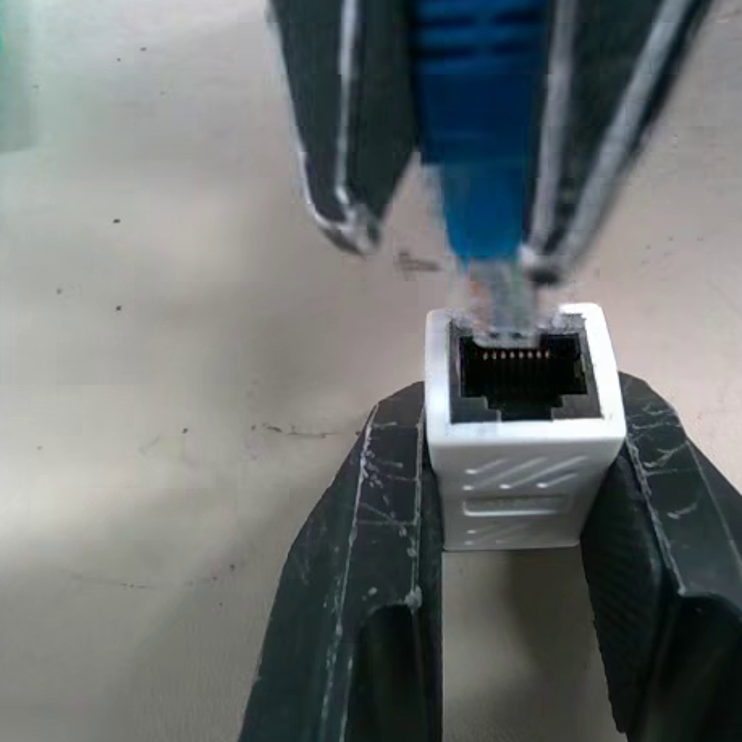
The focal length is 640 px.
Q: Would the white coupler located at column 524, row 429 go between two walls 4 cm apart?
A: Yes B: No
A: A: Yes
